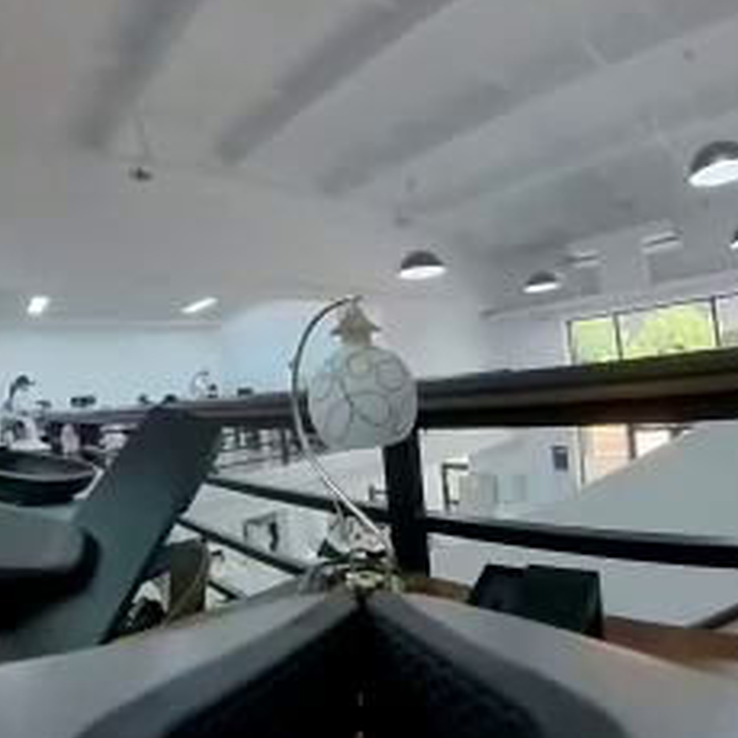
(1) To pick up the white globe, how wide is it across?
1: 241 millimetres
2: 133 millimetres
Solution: 2
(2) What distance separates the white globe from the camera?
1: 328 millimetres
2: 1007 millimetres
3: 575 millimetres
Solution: 3
